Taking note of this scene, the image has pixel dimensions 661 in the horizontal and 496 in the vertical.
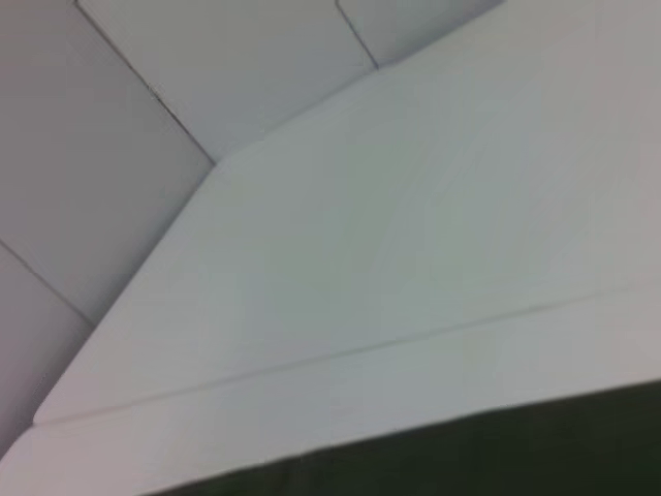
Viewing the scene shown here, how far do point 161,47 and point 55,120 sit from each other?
21.6cm

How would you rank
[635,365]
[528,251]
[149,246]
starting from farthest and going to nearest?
[149,246], [528,251], [635,365]

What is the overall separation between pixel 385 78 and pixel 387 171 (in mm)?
305

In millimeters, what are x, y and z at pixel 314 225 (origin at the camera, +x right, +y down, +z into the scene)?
(-25, -27, 703)

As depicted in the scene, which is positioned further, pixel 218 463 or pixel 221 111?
pixel 221 111

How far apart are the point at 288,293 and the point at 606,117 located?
32.4 cm

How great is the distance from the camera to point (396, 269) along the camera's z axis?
0.525m

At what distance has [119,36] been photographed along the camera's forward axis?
1086 mm

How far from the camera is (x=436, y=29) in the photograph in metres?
0.906

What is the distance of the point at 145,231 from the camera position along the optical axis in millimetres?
1088

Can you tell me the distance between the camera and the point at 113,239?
104.2 cm

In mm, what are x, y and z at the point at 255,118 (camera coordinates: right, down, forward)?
(-146, -237, 1126)

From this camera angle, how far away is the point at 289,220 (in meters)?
0.763

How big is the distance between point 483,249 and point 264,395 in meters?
0.212

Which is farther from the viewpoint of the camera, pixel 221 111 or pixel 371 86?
pixel 221 111

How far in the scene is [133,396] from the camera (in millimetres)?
685

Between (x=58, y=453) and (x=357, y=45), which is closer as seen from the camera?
(x=58, y=453)

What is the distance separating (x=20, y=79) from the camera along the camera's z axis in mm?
974

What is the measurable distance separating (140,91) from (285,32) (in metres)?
0.313

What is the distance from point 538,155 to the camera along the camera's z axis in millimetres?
513

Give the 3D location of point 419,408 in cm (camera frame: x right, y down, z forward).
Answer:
(5.2, 9.8, 38.9)

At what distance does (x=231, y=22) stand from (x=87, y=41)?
0.866ft

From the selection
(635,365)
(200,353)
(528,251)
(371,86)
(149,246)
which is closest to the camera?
(635,365)
